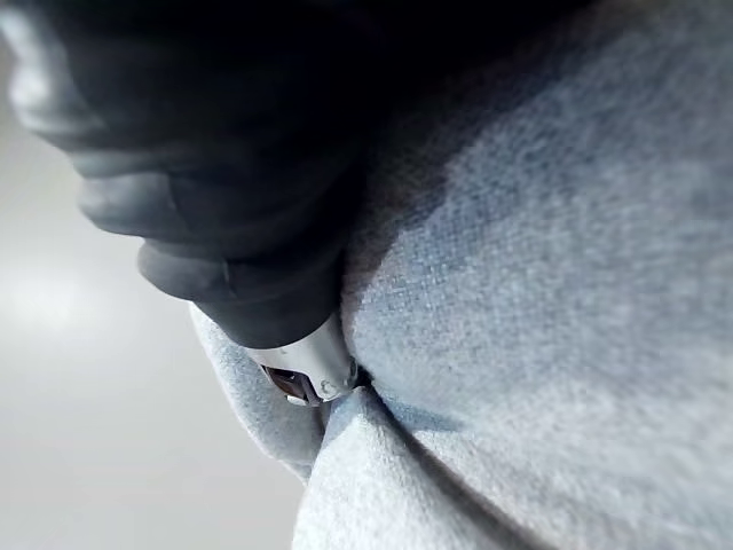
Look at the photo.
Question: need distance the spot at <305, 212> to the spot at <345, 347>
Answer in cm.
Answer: 4 centimeters

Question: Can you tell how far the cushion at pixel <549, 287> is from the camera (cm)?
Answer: 5 centimeters

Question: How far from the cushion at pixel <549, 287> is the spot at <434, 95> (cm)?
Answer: 3 centimeters

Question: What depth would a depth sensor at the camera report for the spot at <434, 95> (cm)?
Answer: 4 centimeters

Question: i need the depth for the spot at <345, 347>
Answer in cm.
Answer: 8 centimeters

